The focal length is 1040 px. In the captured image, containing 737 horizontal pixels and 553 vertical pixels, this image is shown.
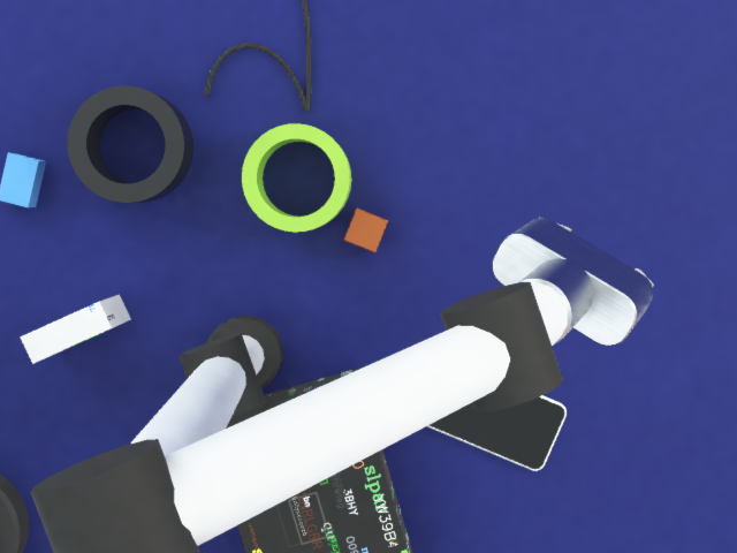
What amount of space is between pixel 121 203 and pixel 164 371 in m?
0.177

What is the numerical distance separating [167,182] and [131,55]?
5.64 inches

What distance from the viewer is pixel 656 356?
1070mm

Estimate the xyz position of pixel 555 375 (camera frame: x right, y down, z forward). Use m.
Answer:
(0.112, 0.059, 0.620)

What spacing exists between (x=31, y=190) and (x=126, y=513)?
672mm

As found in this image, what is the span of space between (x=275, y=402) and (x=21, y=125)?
381 millimetres

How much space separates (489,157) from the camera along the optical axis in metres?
1.058

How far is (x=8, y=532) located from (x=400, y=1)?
0.663 meters

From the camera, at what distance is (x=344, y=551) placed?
1.034 metres

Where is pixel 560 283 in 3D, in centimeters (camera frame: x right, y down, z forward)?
(12.9, 0.5, 69.4)

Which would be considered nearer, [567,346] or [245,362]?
[245,362]

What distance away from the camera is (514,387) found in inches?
23.93

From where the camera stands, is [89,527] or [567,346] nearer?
[89,527]

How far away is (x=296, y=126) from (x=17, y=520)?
19.09 inches

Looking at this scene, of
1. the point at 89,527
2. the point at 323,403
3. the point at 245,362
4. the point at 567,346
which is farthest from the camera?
the point at 567,346

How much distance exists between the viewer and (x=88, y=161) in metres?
1.019

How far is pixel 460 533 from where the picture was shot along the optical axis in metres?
1.088

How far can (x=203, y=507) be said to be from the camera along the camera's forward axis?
1.552 feet

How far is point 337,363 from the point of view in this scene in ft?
3.534

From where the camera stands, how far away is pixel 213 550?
3.591 ft

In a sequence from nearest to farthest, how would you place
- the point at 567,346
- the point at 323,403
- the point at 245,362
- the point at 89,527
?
the point at 89,527
the point at 323,403
the point at 245,362
the point at 567,346

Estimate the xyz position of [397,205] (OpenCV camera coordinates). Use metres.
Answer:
(0.030, -0.072, 1.064)
